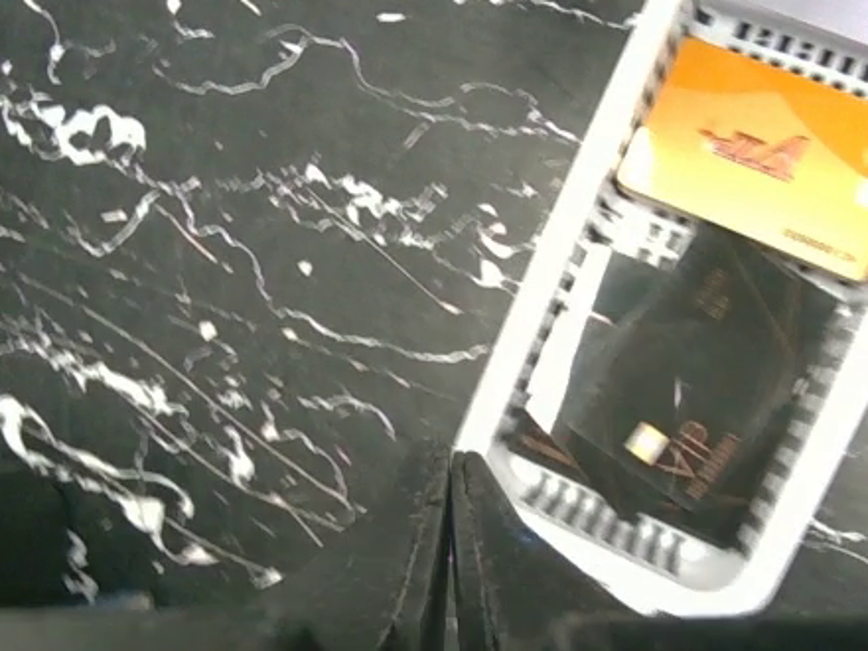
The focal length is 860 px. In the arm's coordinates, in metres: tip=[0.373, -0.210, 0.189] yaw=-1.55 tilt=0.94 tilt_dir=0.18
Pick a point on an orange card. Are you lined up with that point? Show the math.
Orange card: at (768, 154)
Where the gripper would land if lowered straight down: (546, 436)
Error right in the image ≈ 0.074 m
Error up in the image ≈ 0.093 m
Image right, in the arm's axes = (cos(yaw), sin(yaw)) = (cos(-1.55), sin(-1.55)) = (0.021, -1.000)
Image up, in the arm's axes = (-sin(yaw), cos(yaw)) = (1.000, 0.021)
Move = error right * image right + error up * image up = 0.074 * (0.021, -1.000) + 0.093 * (1.000, 0.021) = (0.095, -0.072) m
Goal = tip + move = (0.373, -0.210) + (0.095, -0.072) = (0.468, -0.282) m
Length of the move = sqrt(0.095^2 + (-0.072)^2) = 0.119 m
Lined up (within 0.02 m)? 0.119 >= 0.02, so no
